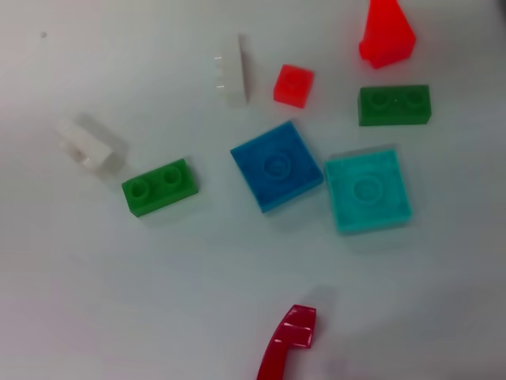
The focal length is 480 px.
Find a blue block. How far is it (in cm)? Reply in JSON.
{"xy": [277, 164], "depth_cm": 21.9}
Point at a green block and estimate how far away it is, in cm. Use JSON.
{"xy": [153, 190], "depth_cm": 22.0}
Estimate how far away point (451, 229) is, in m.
0.214
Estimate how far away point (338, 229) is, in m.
0.209
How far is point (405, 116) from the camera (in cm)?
22.2
